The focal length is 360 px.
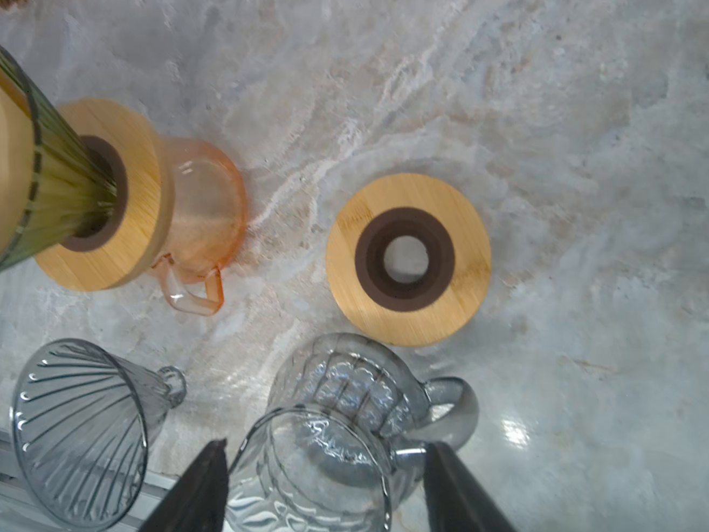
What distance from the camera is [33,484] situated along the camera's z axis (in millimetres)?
225

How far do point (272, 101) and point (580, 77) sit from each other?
0.205 meters

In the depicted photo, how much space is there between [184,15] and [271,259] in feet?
0.675

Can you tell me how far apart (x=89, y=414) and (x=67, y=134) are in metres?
0.201

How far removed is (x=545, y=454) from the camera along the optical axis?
237 millimetres

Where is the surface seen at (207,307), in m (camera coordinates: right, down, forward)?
(-0.093, 0.024, 0.222)

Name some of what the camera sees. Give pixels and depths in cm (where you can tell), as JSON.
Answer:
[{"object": "spare wooden ring", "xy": [408, 194]}, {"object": "green dripper", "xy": [60, 184], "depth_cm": 13.7}]

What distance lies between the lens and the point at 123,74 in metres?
0.299

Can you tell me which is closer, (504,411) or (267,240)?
(504,411)

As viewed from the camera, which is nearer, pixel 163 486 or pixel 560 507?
pixel 560 507

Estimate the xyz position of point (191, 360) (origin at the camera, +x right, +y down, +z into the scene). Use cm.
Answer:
(-13.4, 7.1, 28.9)

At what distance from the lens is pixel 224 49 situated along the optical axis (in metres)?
0.278

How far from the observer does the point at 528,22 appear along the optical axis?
0.234 metres

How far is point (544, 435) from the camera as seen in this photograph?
237mm

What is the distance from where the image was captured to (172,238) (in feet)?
0.643

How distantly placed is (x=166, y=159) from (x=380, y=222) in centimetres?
12.6

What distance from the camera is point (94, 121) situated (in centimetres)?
18.6
